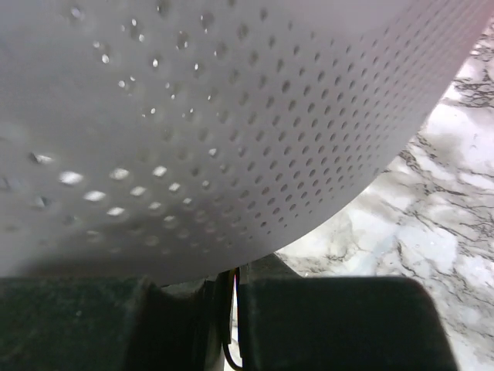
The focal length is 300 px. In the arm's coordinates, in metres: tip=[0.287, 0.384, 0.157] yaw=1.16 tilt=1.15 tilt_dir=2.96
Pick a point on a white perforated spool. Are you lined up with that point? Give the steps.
White perforated spool: at (181, 137)
Going straight down, the gripper lands at: (313, 239)
Gap right in the picture ≈ 0.041 m (measured parallel to the ground, though from here the point appears left of the landing spot)
Gap up in the picture ≈ 0.006 m
Picture right, in the arm's axes = (cos(yaw), sin(yaw)) = (cos(1.16), sin(1.16)) = (0.399, 0.917)
Picture up, in the arm's axes = (-sin(yaw), cos(yaw)) = (-0.917, 0.399)
Move = gap right × picture right + gap up × picture up = 0.041 × (0.399, 0.917) + 0.006 × (-0.917, 0.399) = (0.011, 0.040) m
Target = tip + move = (0.287, 0.384) + (0.011, 0.040) = (0.298, 0.424) m
Length of the move = √(0.011² + 0.040²) = 0.041 m
Lined up (within 0.02 m)? 0.041 ≥ 0.02, so no
